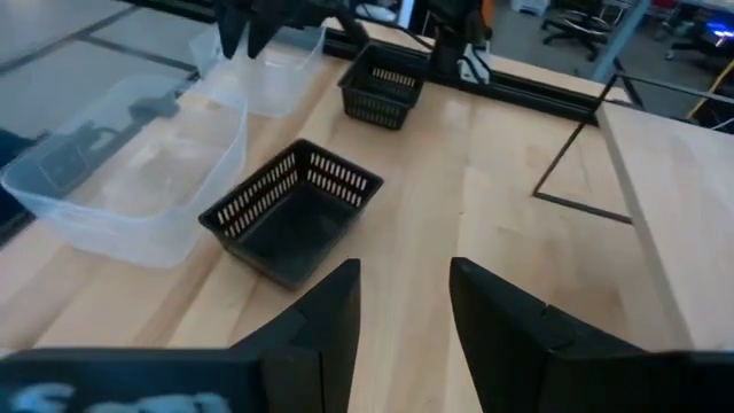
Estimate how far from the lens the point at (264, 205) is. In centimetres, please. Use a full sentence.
Relative to the camera, the point at (264, 205) sits at a depth of 40.0 cm.
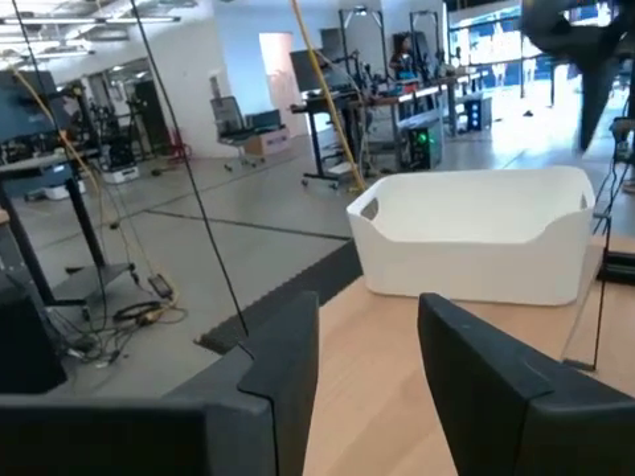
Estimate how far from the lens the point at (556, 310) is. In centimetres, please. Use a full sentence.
Relative to the camera, the point at (556, 310) sits at a depth of 32.7 cm.
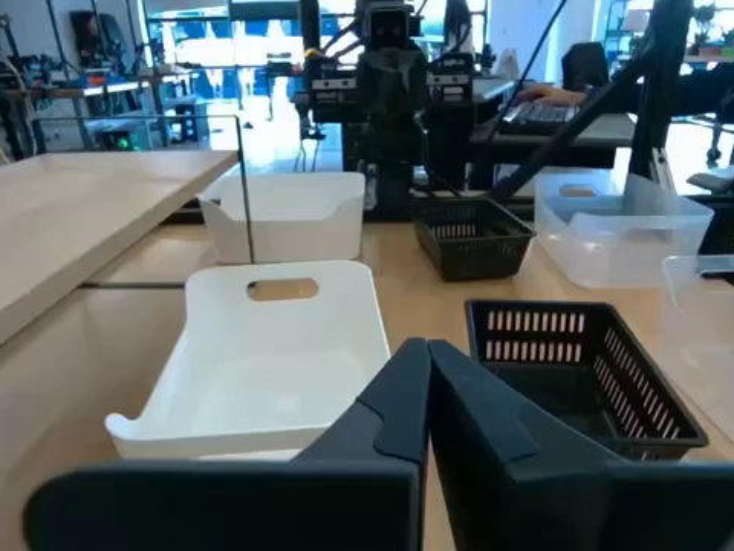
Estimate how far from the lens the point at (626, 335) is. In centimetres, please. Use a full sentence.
Relative to the camera, the point at (626, 335) sits at a depth of 34.4 cm.
